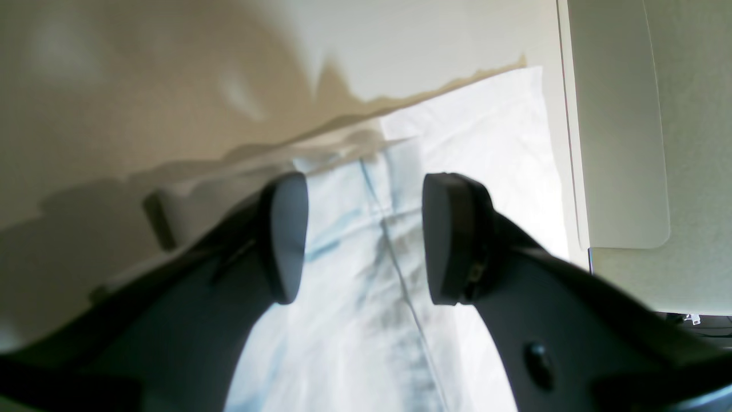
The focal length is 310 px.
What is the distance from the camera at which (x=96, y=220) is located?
0.088 m

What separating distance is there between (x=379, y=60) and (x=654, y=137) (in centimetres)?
44.0

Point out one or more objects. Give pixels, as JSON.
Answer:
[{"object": "shirt", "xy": [389, 275]}]

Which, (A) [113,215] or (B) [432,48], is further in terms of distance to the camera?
(B) [432,48]

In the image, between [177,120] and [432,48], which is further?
[432,48]

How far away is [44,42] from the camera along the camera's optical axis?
0.269 feet

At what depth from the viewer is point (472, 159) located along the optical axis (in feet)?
0.799

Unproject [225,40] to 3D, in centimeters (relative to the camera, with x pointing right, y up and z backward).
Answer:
(-5.6, 6.4, -11.8)

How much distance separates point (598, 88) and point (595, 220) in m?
0.194

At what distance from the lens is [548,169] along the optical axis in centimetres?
37.0

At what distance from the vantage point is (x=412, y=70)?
205 millimetres

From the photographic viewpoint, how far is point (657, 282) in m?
0.431

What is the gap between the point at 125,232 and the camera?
3.62 inches

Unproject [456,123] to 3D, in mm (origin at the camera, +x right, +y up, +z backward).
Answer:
(63, 64, -234)

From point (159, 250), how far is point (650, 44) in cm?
57.7

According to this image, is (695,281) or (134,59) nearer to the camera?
(134,59)

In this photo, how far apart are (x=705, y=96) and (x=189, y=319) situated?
566 mm

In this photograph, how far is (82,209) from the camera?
0.086 meters
